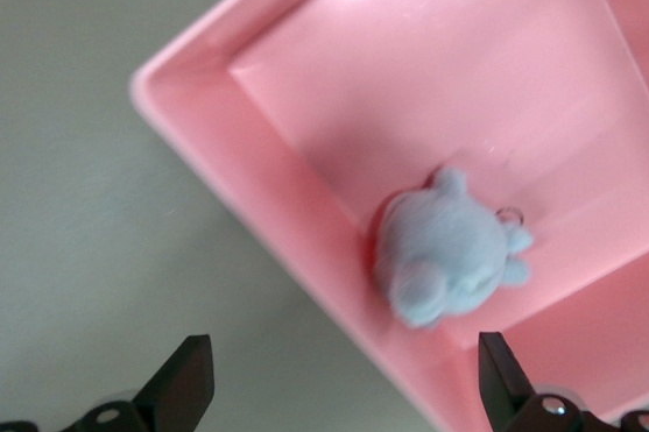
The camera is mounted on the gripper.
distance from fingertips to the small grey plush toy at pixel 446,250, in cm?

12.3 centimetres.

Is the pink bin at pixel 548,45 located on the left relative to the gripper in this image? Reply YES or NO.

NO.

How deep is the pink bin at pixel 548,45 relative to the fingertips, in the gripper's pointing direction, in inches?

5.4 inches.

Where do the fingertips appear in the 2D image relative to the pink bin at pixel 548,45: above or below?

Below.

